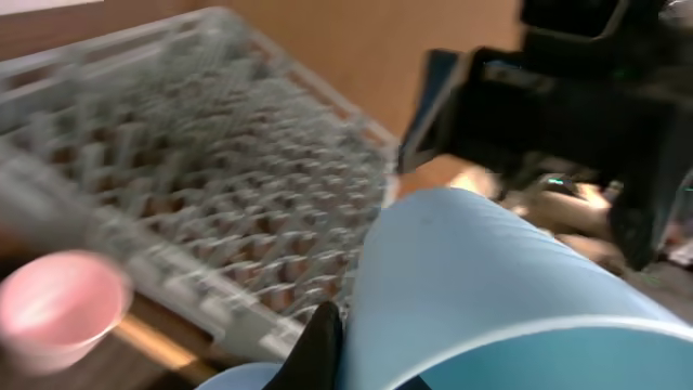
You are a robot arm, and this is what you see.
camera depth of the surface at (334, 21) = 79.0 cm.
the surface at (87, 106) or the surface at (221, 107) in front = The surface at (87, 106).
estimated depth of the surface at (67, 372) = 29.8 cm.
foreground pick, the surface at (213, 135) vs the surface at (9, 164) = The surface at (9, 164).
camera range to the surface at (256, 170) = 56.1 cm.
